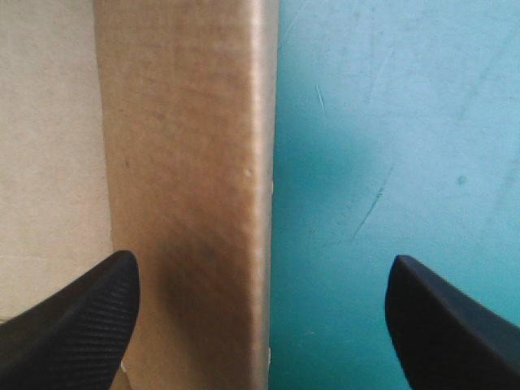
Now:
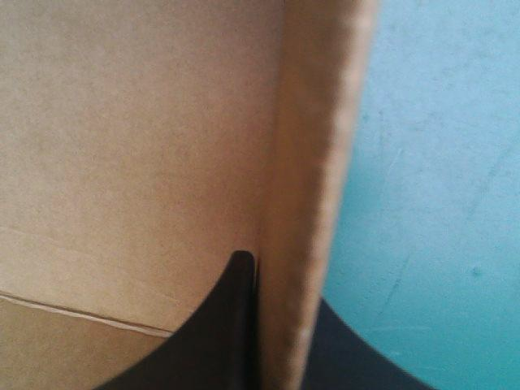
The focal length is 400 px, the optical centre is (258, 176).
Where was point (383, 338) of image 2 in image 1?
[364, 248]
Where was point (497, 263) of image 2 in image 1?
[482, 171]
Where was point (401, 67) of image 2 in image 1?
out of view
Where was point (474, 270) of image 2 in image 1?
[460, 179]
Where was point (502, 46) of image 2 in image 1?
out of view
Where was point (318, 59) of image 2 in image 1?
out of view
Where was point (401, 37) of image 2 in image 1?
out of view
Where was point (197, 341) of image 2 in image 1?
on the gripper
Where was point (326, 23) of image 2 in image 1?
out of view
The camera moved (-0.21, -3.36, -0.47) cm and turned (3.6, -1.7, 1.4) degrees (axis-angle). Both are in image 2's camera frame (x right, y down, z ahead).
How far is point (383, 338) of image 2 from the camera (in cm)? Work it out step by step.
Same point in image 1: (364, 248)
Lens distortion: small
Corrected for the turn = (364, 248) rotated by (-3.6, 1.7, -1.4) degrees = (380, 272)
Disparity in y = 272 - 338 = -66 px
Pixels from centre = 272 - 176 = 96 px
Depth = (focal length * move down - pixels from centre * move ahead) / disparity = (400 * (-3.36) - 96 * (-0.47)) / (-66) = (-1344 - (-45.12)) / (-66) = -1298.88 / (-66) = 19.7 cm
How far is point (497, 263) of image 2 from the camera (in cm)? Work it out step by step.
Same point in image 1: (482, 171)
Lens distortion: small
Corrected for the turn = (482, 171) rotated by (-3.6, 1.7, -1.4) degrees = (498, 191)
Disparity in y = 191 - 263 = -72 px
Pixels from centre = 191 - 176 = 15 px
Depth = (focal length * move down - pixels from centre * move ahead) / disparity = (400 * (-3.36) - 15 * (-0.47)) / (-72) = (-1344 - (-7.05)) / (-72) = -1336.95 / (-72) = 18.6 cm
